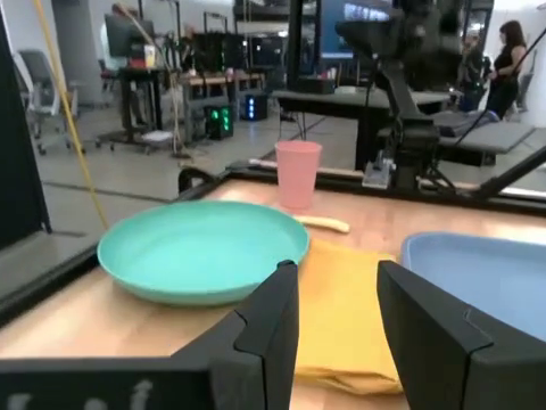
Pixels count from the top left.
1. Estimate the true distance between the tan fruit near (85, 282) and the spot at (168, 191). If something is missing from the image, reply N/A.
N/A
